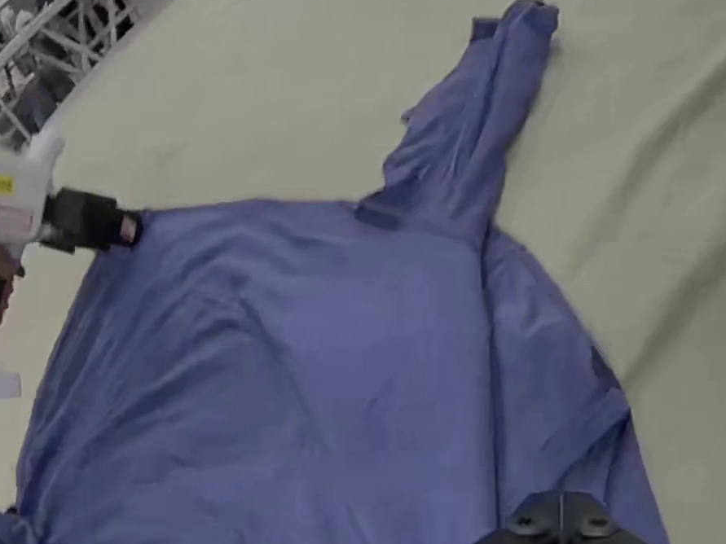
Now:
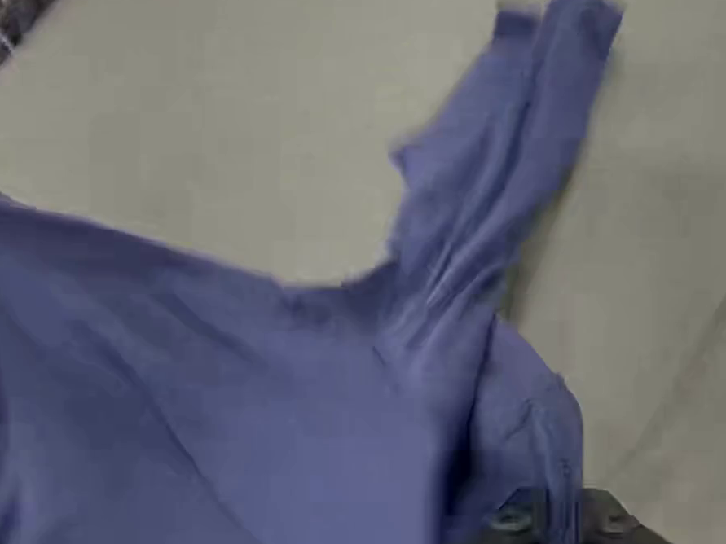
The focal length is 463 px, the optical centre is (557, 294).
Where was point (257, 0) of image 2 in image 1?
[279, 44]
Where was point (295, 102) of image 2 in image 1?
[323, 101]
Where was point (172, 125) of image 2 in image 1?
[220, 132]
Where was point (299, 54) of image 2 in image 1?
[322, 73]
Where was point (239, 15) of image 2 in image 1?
[266, 55]
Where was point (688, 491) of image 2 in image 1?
[637, 290]
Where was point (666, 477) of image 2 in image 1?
[618, 282]
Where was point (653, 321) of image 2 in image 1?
[596, 186]
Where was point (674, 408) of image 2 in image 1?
[618, 236]
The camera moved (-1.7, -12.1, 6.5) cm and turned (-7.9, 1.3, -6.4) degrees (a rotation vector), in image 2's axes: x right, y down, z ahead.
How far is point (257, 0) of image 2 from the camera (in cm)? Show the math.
Match in image 1: (279, 44)
Lens distortion: too large to triangulate
Estimated depth ~ 35.0 cm
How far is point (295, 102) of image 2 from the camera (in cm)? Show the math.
Match in image 1: (323, 101)
Lens distortion: too large to triangulate
Estimated depth ~ 28.3 cm
